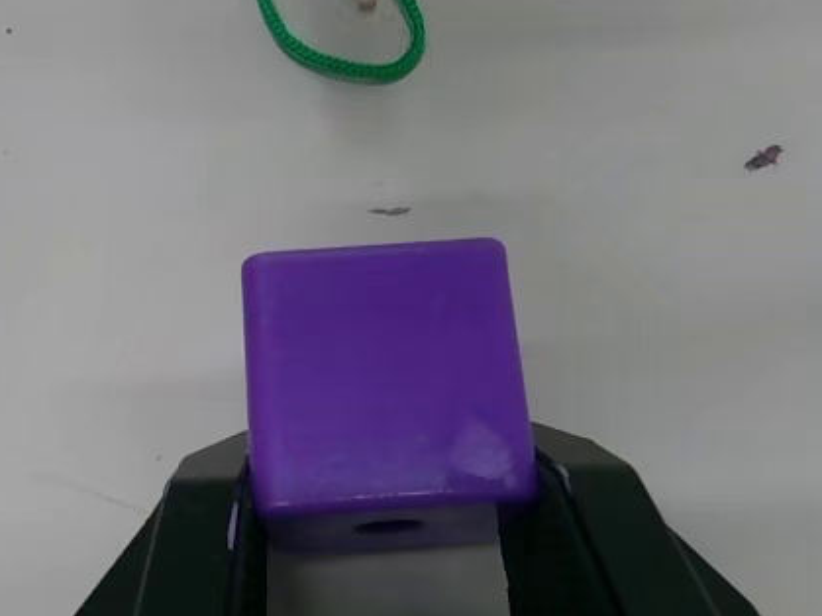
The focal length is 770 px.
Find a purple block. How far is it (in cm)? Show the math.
Pixel: (389, 422)
Opposite edges: (250, 405), (523, 387)
Span in the image = √((523 − 250)² + (405 − 387)²) = 274 px
Actual span ≈ 2.7 cm
Distance = focal length × actual span / span in the image = 770 × 2.7 / 274 = 7.6 cm
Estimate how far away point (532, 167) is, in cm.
12.0
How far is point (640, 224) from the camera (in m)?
0.117
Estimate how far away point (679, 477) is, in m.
0.102
